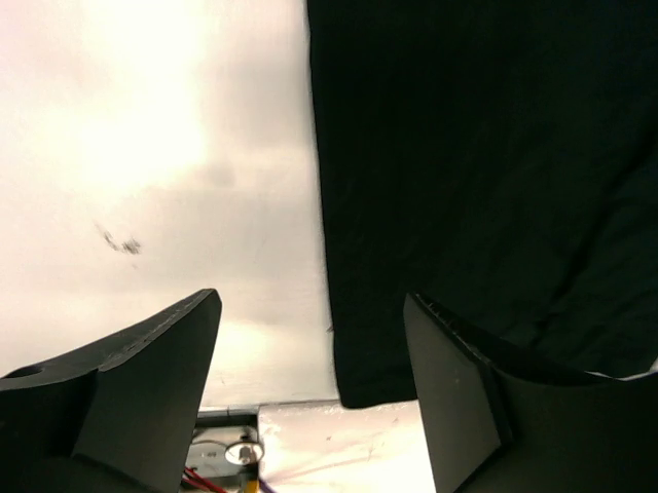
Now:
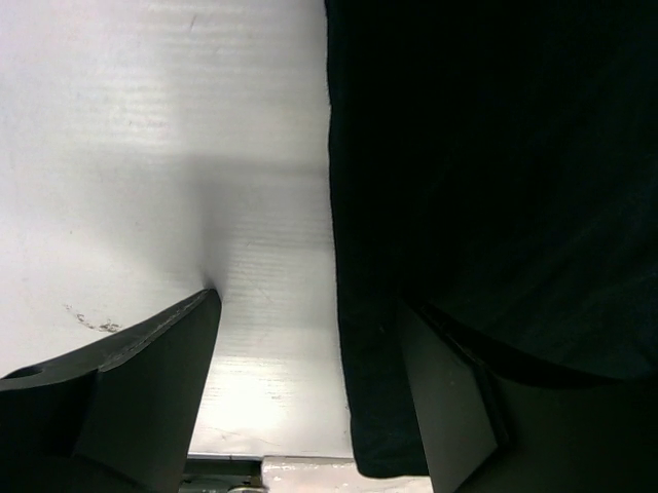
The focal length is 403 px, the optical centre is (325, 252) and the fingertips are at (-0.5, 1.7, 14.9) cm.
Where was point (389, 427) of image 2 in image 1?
[367, 344]
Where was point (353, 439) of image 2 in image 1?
[336, 368]
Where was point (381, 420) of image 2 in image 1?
[359, 334]
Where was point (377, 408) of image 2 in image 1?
[358, 318]
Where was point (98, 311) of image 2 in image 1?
[123, 227]
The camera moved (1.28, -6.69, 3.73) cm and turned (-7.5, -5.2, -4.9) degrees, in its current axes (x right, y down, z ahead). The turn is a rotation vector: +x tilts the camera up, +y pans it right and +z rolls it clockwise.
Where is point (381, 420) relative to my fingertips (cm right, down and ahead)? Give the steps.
Same point in image 1: (359, 334)
Lens distortion: small
With the camera's turn undone = (359, 334) rotated by (7.5, 5.2, 4.9) degrees = (390, 285)
Disparity in y = 285 − 420 = -135 px
Pixels from centre = 285 − 252 = 33 px
Depth = (focal length × move down − pixels from centre × move ahead) ÷ disparity = (403 × (-6.69) − 33 × 3.73) ÷ (-135) = (-2696.07 − 123.09) ÷ (-135) = -2819.16 ÷ (-135) = 20.9 cm
Right of the camera = (x − centre x) × depth ÷ focal length = (381 − 325) × 20.9 ÷ 403 = 2.9 cm
Down from the camera = (y − centre y) × depth ÷ focal length = (420 − 252) × 20.9 ÷ 403 = 8.7 cm
Offset = (right, down, depth) − fingertips = (2.9, 8.7, 20.9) − (-0.5, 1.7, 14.9) = (3.4, 7.0, 6.0) cm
Would the fingertips close on that exact spot? no
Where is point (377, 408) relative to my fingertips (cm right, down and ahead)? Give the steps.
Same point in image 1: (358, 318)
Lens distortion: small
With the camera's turn undone = (358, 318) rotated by (7.5, 5.2, 4.9) degrees = (391, 269)
Disparity in y = 269 − 408 = -139 px
Pixels from centre = 269 − 252 = 17 px
Depth = (focal length × move down − pixels from centre × move ahead) ÷ disparity = (403 × (-6.69) − 17 × 3.73) ÷ (-139) = (-2696.07 − 63.41) ÷ (-139) = -2759.48 ÷ (-139) = 19.9 cm
Right of the camera = (x − centre x) × depth ÷ focal length = (377 − 325) × 19.9 ÷ 403 = 2.6 cm
Down from the camera = (y − centre y) × depth ÷ focal length = (408 − 252) × 19.9 ÷ 403 = 7.7 cm
Offset = (right, down, depth) − fingertips = (2.6, 7.7, 19.9) − (-0.5, 1.7, 14.9) = (3.1, 6.0, 5.0) cm
Would the fingertips close on that exact spot? no
